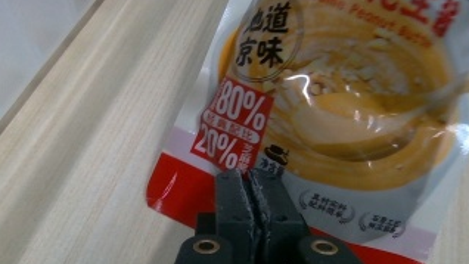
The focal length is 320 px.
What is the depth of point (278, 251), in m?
0.070
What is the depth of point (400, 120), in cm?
9.7
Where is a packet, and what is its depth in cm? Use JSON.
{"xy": [339, 99], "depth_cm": 9.9}
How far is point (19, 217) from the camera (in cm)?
10.7
